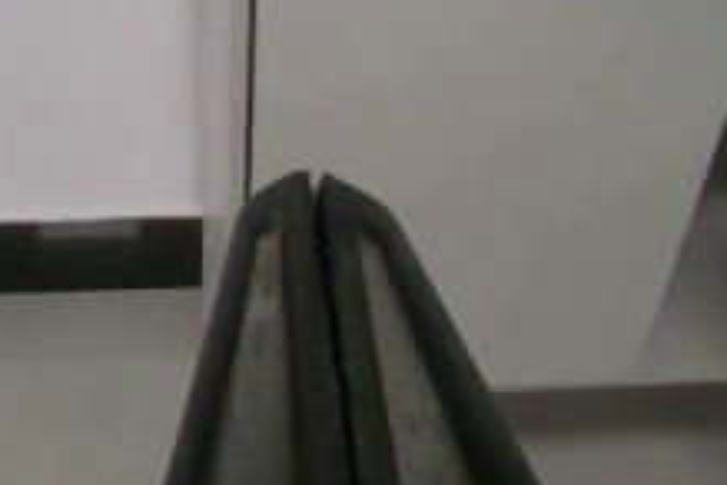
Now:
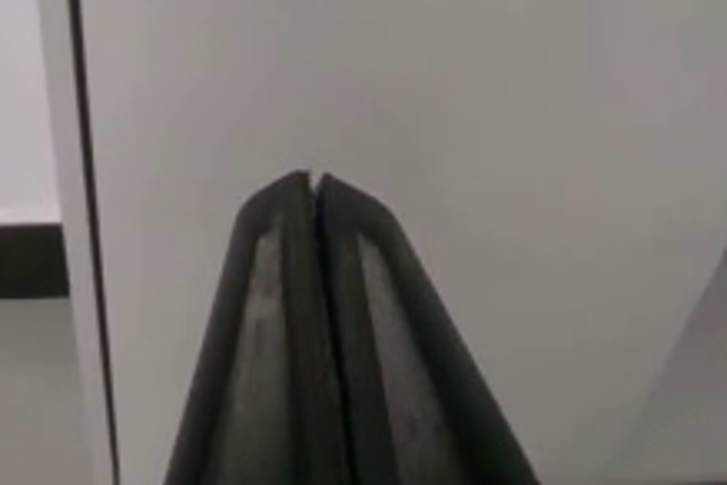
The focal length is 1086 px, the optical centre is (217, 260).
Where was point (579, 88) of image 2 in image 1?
[587, 16]
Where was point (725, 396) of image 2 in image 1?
[710, 319]
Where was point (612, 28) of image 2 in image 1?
out of view
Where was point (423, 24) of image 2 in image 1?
out of view
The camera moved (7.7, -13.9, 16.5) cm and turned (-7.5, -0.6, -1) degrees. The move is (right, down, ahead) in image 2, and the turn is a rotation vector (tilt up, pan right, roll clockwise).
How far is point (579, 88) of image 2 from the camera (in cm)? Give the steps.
Match in image 1: (587, 16)
Lens distortion: small
Without the rotation = (587, 16) rotated by (7.5, 0.6, 1) degrees = (620, -133)
Disparity in y = -133 - 88 = -221 px
Pixels from centre = -133 - 260 = -393 px
Depth = (focal length * move down - pixels from centre * move ahead) / disparity = (1086 * (-13.9) - (-393) * 16.5) / (-221) = (-15095.4 - (-6484.5)) / (-221) = -8610.9 / (-221) = 39.0 cm
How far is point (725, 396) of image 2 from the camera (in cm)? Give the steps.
Match in image 1: (710, 319)
Lens distortion: small
Without the rotation = (710, 319) rotated by (7.5, 0.6, 1) degrees = (724, 185)
Disparity in y = 185 - 396 = -211 px
Pixels from centre = 185 - 260 = -75 px
Depth = (focal length * move down - pixels from centre * move ahead) / disparity = (1086 * (-13.9) - (-75) * 16.5) / (-211) = (-15095.4 - (-1237.5)) / (-211) = -13857.9 / (-211) = 65.7 cm
